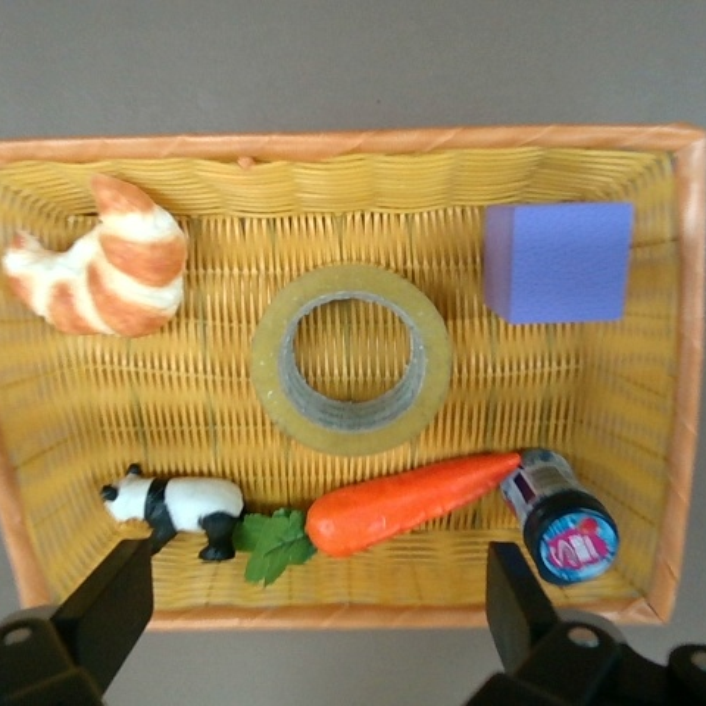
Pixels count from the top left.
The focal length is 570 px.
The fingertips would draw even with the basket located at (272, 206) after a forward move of 7 inches.
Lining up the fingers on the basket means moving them 2 inches left and 5 inches up.
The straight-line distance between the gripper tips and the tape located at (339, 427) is 7 inches.
